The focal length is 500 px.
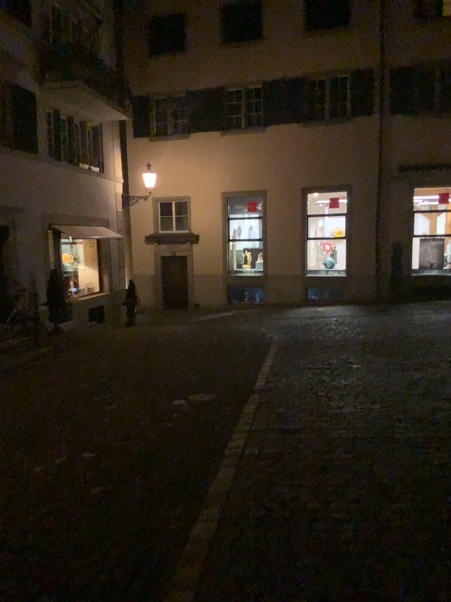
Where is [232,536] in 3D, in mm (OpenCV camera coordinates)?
(46, 1382, 2855)

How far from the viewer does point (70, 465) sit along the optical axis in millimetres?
3871

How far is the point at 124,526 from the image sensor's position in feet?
9.82

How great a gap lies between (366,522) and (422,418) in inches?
81.9

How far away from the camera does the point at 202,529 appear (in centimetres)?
295

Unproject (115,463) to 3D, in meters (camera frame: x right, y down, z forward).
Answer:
(-0.86, 1.33, 3.93)

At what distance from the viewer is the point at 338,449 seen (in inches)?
161

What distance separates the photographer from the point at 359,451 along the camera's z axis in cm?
402

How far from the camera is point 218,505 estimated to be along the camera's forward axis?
10.6 ft

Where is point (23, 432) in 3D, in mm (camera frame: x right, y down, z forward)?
(-1813, 1246, 4500)

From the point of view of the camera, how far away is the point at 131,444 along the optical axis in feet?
14.1

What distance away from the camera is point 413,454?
155 inches

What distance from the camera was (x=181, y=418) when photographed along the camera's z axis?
4980 millimetres

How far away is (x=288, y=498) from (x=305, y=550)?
604 mm
